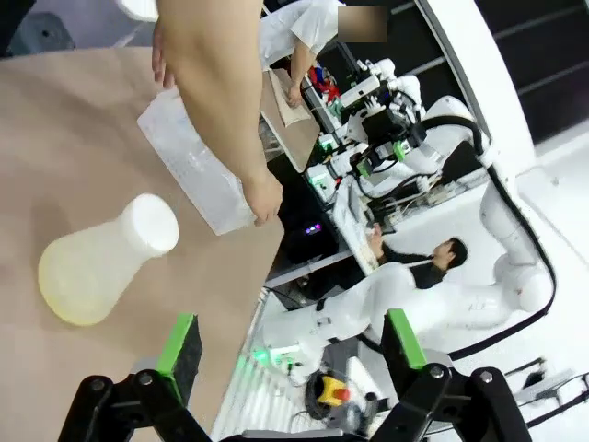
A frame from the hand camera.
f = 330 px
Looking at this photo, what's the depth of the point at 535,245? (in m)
0.577 m
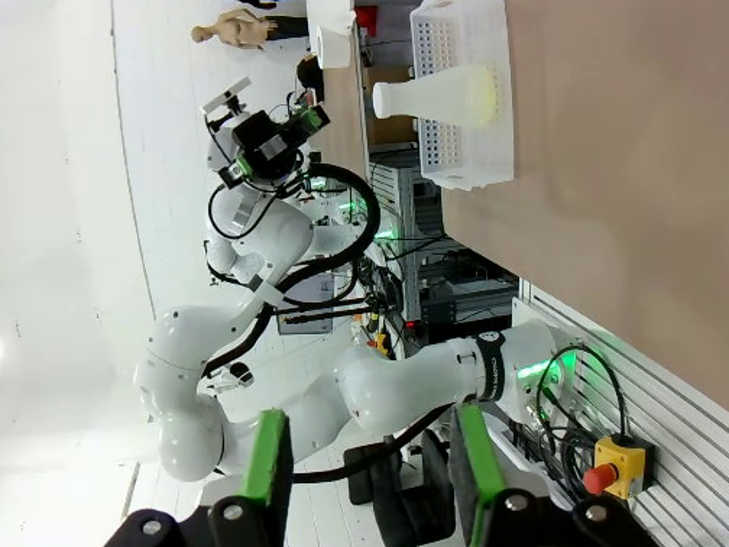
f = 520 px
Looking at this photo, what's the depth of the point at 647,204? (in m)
0.458 m
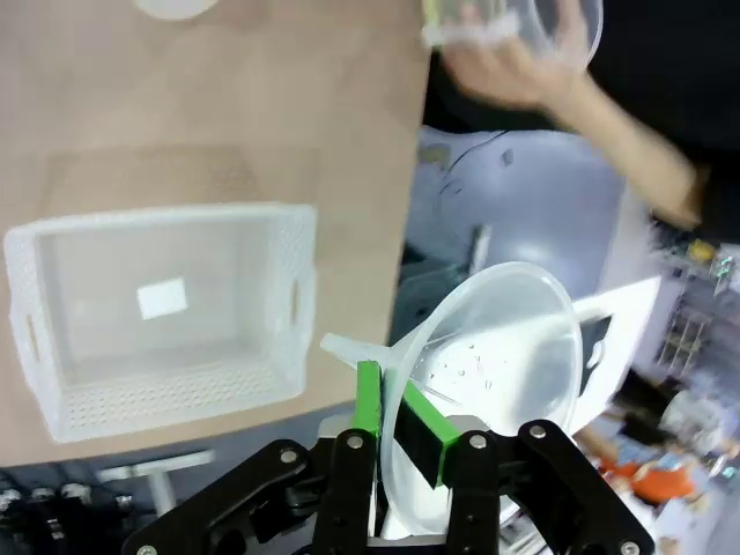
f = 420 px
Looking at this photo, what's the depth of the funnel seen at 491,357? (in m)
0.184 m
